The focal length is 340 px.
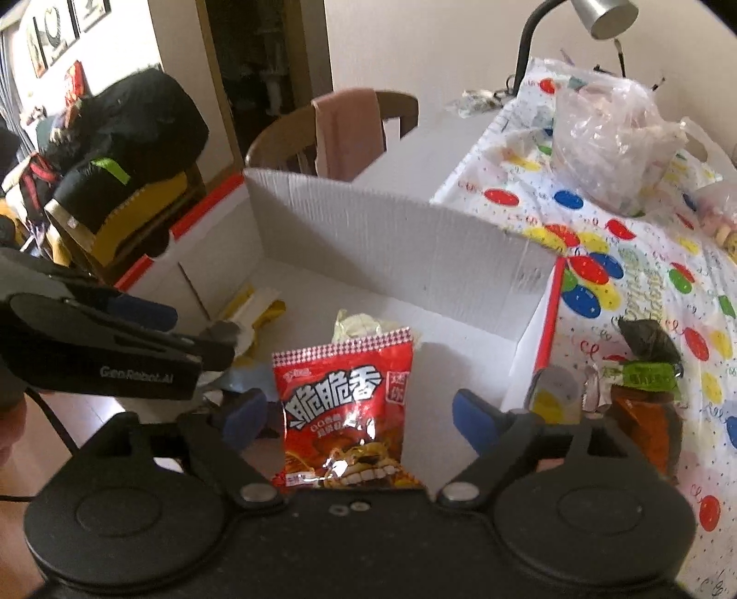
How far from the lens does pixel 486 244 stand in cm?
22.3

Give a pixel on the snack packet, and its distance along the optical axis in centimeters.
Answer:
(342, 410), 19.8 centimeters

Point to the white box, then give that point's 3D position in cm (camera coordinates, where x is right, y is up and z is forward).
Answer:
[396,239], at (2.7, 5.7, 26.3)

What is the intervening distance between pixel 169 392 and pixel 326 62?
9.408 ft

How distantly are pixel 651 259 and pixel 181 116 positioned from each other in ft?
5.947

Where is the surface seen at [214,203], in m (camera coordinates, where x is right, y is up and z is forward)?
(-0.125, 0.093, 0.263)

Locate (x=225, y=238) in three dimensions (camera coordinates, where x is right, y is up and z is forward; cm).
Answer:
(-12.4, 6.8, 29.1)

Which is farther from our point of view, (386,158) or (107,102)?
(107,102)

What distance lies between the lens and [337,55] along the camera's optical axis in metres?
0.886

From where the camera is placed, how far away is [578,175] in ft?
1.299

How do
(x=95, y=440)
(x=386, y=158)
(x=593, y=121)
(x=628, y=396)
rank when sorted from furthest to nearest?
(x=386, y=158) → (x=593, y=121) → (x=628, y=396) → (x=95, y=440)

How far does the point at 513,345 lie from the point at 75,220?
1.566 meters

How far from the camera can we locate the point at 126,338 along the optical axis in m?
0.109

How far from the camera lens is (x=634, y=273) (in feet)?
1.046

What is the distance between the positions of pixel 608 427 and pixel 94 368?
158mm

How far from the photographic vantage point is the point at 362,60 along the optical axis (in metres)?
0.866

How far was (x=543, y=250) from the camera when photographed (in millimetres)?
199

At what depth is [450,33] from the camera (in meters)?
0.677

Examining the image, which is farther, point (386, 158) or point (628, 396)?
point (386, 158)
